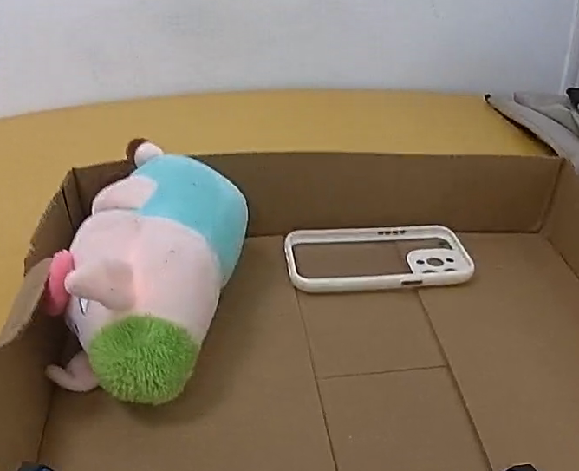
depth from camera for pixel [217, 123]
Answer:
0.791 m
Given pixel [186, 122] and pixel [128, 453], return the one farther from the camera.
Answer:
Pixel [186, 122]
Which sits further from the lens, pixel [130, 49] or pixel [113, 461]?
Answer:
Pixel [130, 49]
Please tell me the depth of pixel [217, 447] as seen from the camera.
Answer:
0.291 m
